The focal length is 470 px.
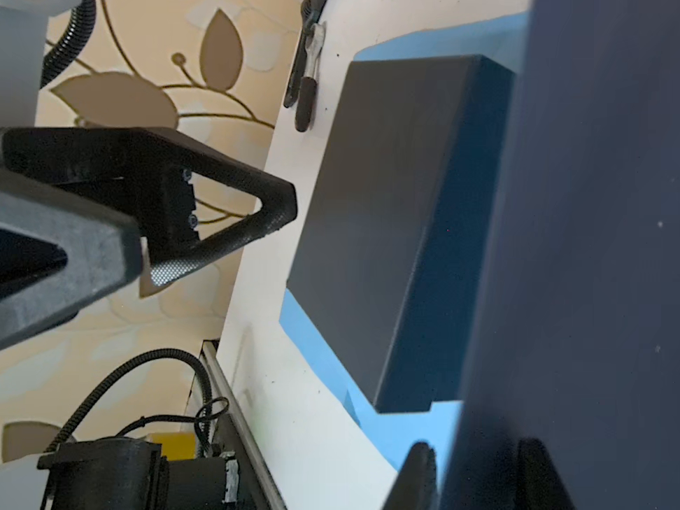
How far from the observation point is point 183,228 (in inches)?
10.45

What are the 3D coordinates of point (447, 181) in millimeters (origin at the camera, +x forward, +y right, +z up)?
(168, 40, 25)

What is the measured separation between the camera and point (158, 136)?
253 millimetres

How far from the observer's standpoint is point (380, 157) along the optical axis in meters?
0.213

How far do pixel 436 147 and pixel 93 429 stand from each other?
0.770 meters

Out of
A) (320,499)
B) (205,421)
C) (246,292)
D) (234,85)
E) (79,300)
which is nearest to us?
(79,300)

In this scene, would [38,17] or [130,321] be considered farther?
[130,321]

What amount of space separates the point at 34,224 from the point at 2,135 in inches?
2.13

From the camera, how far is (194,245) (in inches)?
10.19

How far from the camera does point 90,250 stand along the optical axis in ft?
0.545

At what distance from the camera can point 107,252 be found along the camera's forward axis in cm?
16.6

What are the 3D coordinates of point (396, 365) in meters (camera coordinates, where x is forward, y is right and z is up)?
(0.180, 0.023, -0.038)

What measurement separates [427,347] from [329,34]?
0.497m

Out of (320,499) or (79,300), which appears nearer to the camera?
(79,300)

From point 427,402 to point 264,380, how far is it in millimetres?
389

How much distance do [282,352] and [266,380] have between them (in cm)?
4.4

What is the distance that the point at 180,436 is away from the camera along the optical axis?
690 millimetres

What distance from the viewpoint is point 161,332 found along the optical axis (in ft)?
2.668

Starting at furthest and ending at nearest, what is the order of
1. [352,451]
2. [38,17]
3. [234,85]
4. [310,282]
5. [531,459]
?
[234,85], [352,451], [310,282], [38,17], [531,459]

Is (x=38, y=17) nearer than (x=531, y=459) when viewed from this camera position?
No

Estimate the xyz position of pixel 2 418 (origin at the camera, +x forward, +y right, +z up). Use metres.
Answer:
(0.768, -0.403, -0.184)

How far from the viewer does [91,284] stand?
0.553ft

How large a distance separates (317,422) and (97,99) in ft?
1.765
